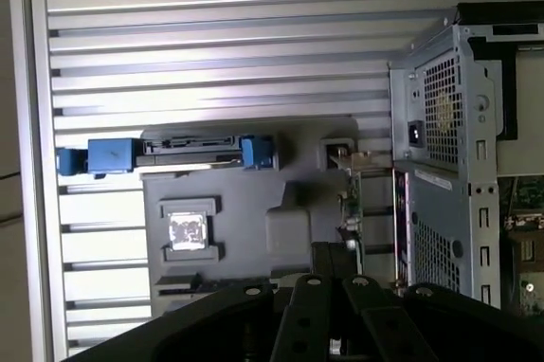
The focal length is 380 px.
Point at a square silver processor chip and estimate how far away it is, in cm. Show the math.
Pixel: (187, 226)
Endpoints: (170, 232), (207, 230)
Apparent size = sqrt((207 - 170)^2 + (232 - 230)^2) = 37 px
Physical size: about 3.6 cm
Depth = focal length * physical size / apparent size = 380 * 3.6 / 37 = 37.0 cm
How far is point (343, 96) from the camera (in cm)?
38.0
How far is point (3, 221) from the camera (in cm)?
120.4
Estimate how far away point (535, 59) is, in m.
0.224
